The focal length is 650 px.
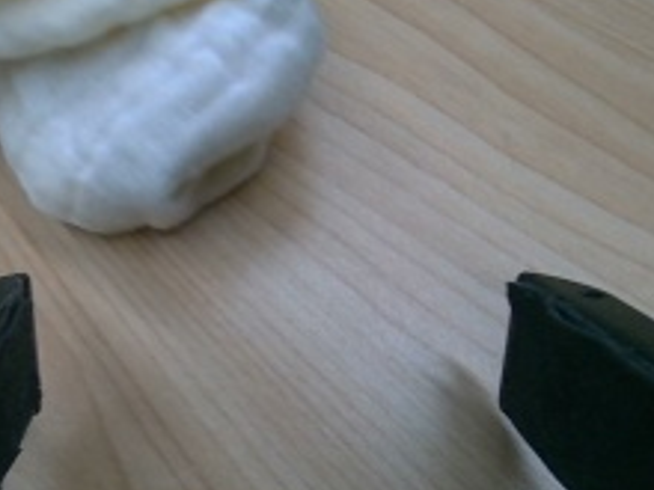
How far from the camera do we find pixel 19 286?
0.252 ft

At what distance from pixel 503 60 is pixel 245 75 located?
6.9 cm

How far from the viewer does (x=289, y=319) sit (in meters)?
0.116

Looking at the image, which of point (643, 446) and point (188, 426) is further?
point (188, 426)

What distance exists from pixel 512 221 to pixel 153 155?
0.069m

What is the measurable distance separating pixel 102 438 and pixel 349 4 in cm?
11.3

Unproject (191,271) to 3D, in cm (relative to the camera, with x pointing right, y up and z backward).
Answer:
(-2.5, -0.5, -11.9)

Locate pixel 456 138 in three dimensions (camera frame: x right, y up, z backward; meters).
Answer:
(0.026, 0.022, -0.139)

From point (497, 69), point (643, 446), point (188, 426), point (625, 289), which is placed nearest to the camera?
point (643, 446)

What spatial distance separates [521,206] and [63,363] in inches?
3.57

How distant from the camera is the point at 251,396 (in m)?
0.109

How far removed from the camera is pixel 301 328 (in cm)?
11.5

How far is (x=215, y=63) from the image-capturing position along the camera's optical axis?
106mm

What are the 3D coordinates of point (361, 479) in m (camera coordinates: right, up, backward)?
(0.005, -0.037, -0.104)

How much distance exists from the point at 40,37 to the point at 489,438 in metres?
0.098

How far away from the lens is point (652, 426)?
7.0cm

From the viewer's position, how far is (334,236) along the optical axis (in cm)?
12.5

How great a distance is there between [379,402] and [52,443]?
5.5cm

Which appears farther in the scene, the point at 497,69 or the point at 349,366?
the point at 497,69

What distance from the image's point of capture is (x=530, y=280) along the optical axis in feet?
0.311

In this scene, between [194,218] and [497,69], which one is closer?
[194,218]

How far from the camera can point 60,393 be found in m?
0.105

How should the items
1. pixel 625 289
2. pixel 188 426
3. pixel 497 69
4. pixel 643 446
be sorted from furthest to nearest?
pixel 497 69 → pixel 625 289 → pixel 188 426 → pixel 643 446
